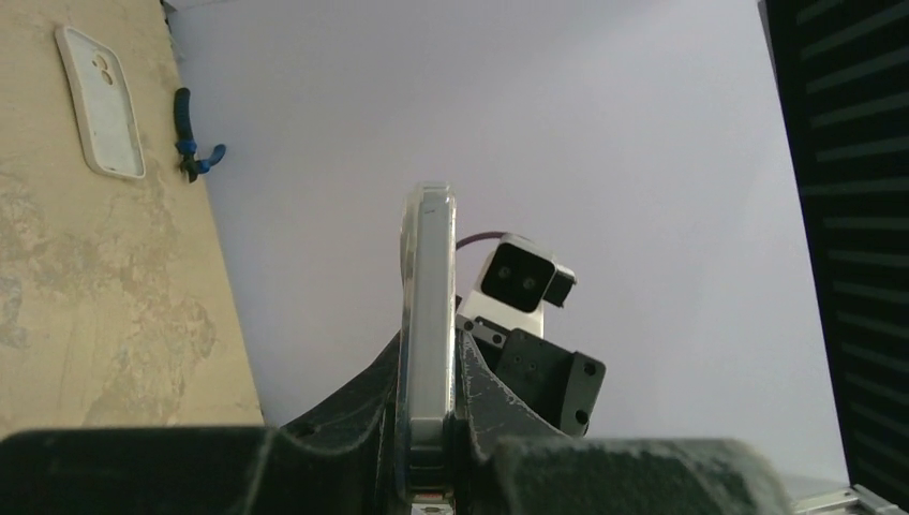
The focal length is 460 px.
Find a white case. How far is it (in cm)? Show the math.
Pixel: (102, 102)
Endpoints: (85, 34), (119, 176)
Size in pixels = sqrt((119 - 85)^2 + (176 - 34)^2) = 146 px
Actual size ≈ 15.5 cm
Distance from the camera = focal length * actual size / size in pixels = 460 * 15.5 / 146 = 48.8 cm
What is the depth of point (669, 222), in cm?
76.8
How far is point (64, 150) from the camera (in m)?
0.44
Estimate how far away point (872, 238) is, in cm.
202.4
